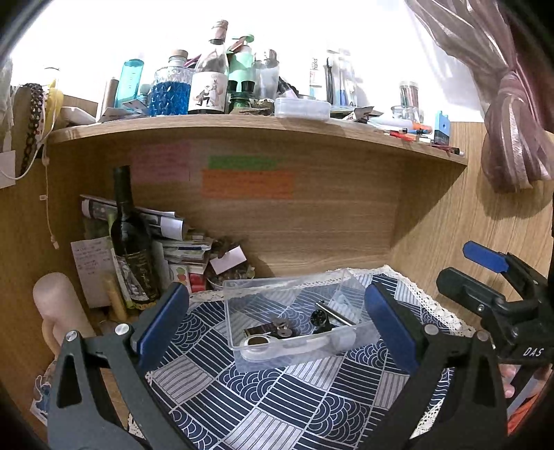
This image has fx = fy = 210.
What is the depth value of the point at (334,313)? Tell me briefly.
Maybe 382 mm.

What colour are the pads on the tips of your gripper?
The pads on your gripper tips are blue.

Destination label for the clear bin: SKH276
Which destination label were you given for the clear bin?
The destination label for the clear bin is SKH276.

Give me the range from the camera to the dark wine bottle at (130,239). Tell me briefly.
About 269 mm.

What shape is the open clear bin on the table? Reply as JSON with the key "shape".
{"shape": "rectangular"}

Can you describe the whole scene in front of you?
A table with a patterned cloth stands against a wooden backing, with a clear plastic bin holding a few items on it. A curved wooden shelf above is crowded with bottles and other containers, and papers and a tall bottle stand at the left. Black gripper parts with blue pads reach in from the edges, and a shiny curtain hangs at the upper right.

